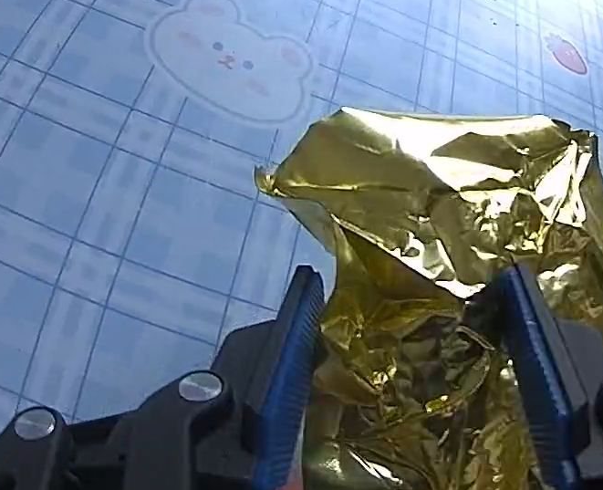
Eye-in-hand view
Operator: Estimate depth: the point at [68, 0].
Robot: 19.0 centimeters
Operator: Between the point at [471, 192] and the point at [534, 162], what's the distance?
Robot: 2.0 centimeters
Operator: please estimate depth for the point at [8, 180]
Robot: 16.2 centimeters
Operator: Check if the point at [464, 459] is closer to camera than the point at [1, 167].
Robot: Yep
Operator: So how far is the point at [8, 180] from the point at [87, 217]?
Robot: 3.0 centimeters
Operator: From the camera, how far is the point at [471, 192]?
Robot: 11.8 centimeters
